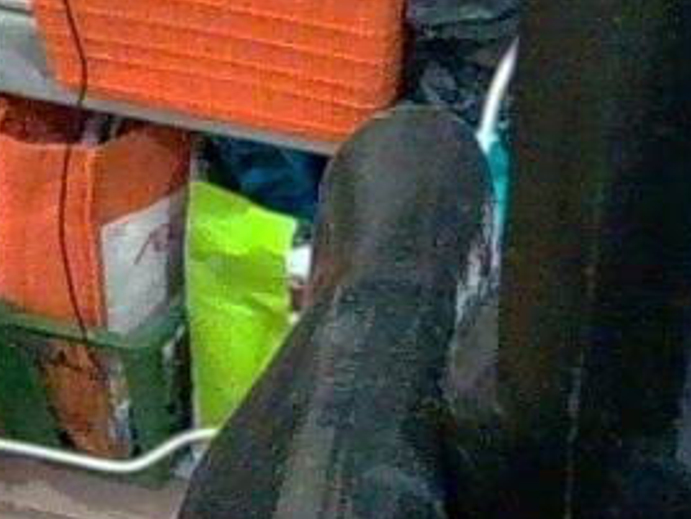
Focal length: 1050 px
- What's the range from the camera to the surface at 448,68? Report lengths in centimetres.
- 65.8 centimetres
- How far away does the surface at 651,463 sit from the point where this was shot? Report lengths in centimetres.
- 5.5 centimetres
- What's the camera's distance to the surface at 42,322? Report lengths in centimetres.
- 88.7 centimetres
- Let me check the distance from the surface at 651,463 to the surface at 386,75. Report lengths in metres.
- 0.615 metres
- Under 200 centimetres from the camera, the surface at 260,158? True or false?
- true
